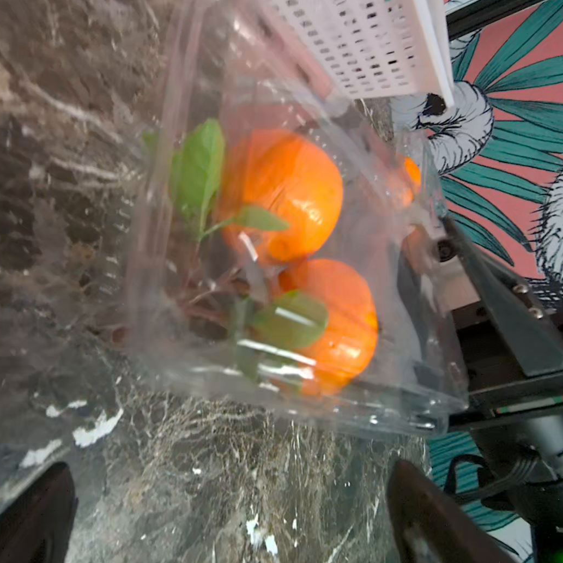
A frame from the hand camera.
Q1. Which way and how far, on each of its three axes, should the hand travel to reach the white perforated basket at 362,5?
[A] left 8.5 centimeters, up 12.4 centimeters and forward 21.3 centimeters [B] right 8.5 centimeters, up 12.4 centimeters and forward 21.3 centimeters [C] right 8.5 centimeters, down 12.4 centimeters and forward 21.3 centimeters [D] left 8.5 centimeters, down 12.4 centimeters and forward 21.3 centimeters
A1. B

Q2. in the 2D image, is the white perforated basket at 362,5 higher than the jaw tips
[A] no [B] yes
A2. B

